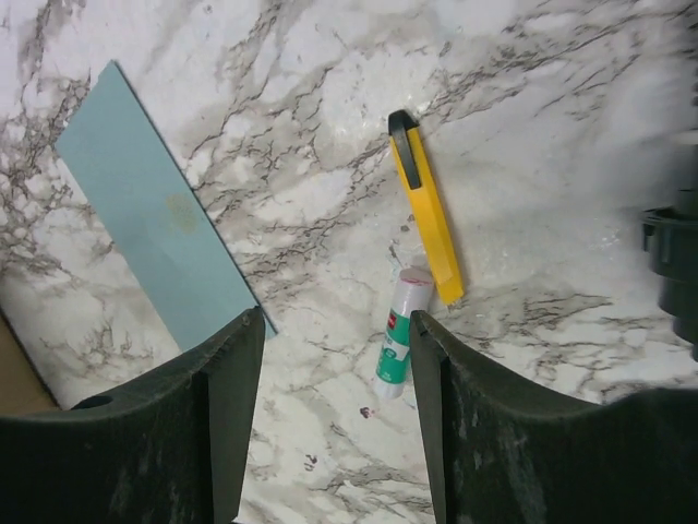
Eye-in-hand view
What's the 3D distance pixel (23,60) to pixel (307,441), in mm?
375 millimeters
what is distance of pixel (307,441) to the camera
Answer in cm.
33.6 centimeters
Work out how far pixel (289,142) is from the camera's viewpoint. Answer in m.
0.252 meters
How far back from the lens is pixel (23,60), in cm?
33.4 centimeters
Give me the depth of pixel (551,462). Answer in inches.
2.0 inches
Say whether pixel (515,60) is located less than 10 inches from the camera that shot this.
yep
